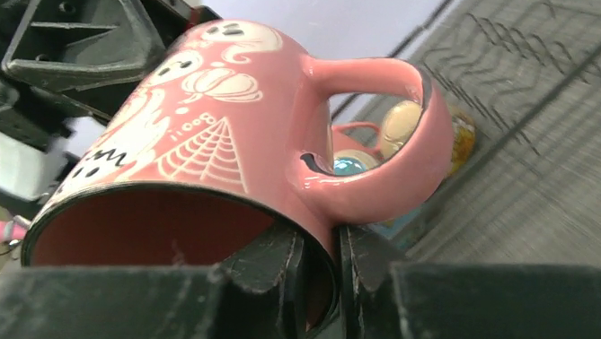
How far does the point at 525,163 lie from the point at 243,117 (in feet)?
1.21

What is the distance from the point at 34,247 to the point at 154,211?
0.04 metres

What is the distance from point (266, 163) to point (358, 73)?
0.05 meters

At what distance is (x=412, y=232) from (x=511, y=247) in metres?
0.12

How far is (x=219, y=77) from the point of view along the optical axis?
12.3 centimetres

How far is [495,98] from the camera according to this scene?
1.519ft

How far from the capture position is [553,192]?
34.4 cm

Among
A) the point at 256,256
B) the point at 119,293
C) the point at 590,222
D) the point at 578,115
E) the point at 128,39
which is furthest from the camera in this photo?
the point at 578,115

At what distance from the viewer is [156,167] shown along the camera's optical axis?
0.10 m

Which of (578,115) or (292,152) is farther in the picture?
(578,115)

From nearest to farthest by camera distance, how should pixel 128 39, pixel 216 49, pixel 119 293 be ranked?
pixel 119 293 < pixel 216 49 < pixel 128 39

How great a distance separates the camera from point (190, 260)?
148 millimetres

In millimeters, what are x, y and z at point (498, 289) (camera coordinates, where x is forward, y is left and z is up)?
(32, -17, -10)

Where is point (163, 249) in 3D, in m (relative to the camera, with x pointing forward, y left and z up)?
(0.144, 0.049, -0.029)

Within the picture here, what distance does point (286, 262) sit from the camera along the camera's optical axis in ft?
0.27

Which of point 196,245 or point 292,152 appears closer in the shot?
point 292,152

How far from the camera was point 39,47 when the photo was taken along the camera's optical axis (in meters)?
0.19

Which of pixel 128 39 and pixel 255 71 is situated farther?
pixel 128 39

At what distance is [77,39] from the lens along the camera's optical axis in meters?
0.19

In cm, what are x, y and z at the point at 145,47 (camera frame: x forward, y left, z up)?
(15.4, 6.0, 4.8)

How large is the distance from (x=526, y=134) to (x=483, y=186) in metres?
0.07

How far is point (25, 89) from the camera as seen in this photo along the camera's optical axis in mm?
305

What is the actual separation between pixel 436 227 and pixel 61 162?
437 mm
